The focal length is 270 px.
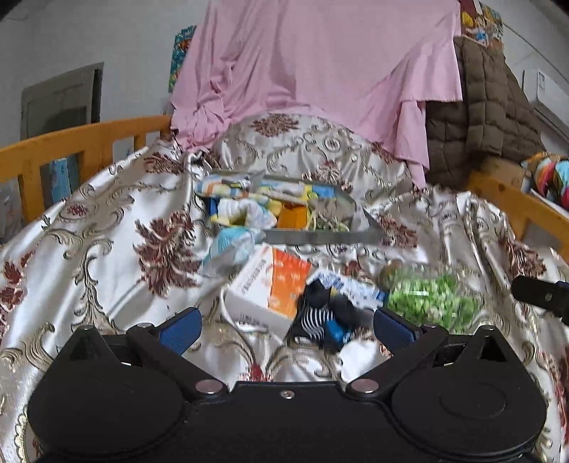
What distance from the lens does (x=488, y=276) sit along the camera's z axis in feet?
1.420

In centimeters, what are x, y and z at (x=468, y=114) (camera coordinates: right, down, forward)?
(64.6, -46.8, 70.6)

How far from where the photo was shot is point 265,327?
27.8cm

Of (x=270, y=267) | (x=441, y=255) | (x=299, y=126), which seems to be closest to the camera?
(x=270, y=267)

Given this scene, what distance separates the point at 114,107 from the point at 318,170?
50.19 inches

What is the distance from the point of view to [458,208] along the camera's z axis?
651 millimetres

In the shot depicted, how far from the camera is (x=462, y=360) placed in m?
0.062

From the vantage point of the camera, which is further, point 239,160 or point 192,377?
point 239,160

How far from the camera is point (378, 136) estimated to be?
107.2 centimetres

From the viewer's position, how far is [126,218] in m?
0.322

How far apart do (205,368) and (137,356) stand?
14.6 cm

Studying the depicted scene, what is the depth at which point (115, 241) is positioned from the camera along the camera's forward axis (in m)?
0.284

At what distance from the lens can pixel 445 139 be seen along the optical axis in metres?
0.820

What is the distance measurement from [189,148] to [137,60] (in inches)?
33.97

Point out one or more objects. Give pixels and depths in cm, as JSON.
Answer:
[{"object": "green bag", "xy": [431, 298], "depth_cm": 32.4}, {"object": "bed", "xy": [106, 249], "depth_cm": 27.0}, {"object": "striped sock", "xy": [317, 321], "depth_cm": 31.4}]

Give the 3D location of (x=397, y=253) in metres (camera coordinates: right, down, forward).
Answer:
(0.225, 0.016, 0.520)

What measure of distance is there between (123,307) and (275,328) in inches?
6.32

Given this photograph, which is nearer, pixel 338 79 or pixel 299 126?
pixel 299 126
